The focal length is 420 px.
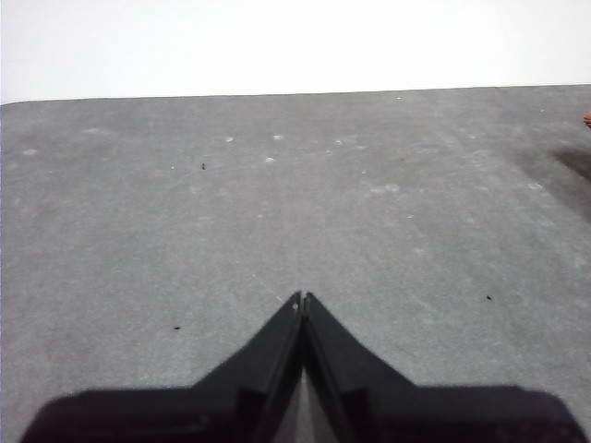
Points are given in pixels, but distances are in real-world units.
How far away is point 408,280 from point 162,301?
0.586ft

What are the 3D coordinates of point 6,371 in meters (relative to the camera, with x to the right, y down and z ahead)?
(-0.170, 0.086, 0.241)

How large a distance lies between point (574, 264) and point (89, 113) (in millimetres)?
621

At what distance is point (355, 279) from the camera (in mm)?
314

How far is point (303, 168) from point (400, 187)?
0.110 m

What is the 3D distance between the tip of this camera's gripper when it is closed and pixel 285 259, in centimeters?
20.0

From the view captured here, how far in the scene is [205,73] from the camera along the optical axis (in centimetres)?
67.5

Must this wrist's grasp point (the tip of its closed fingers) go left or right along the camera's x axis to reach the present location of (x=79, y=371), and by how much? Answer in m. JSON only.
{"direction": "left", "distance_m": 0.128}

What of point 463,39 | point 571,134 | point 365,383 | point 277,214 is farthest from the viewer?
point 463,39

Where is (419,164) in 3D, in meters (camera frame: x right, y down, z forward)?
(0.135, -0.066, 0.485)

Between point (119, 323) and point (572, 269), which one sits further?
point (572, 269)

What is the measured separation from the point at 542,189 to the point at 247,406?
0.462 meters

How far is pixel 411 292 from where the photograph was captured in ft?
0.997

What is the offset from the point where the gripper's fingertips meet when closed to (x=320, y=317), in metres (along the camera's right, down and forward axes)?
(0.005, -0.001, -0.021)

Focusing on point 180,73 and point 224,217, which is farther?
point 180,73

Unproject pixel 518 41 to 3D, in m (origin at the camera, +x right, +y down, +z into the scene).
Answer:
(0.374, -0.313, 0.730)

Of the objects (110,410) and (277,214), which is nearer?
(110,410)

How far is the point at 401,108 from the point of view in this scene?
65.2 cm

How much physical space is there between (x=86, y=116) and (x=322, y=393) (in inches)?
24.49

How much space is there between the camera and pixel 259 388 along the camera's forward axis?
0.254 feet

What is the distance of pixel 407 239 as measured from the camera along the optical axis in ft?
1.177

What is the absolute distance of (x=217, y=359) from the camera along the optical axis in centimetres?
25.1

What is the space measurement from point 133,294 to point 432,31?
638 mm

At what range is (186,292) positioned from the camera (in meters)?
0.299

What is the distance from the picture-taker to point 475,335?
0.888 ft

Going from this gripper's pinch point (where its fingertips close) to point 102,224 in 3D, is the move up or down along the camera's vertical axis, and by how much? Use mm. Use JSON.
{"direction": "up", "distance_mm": 25}

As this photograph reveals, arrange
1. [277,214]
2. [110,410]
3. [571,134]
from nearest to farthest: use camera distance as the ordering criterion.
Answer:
1. [110,410]
2. [277,214]
3. [571,134]
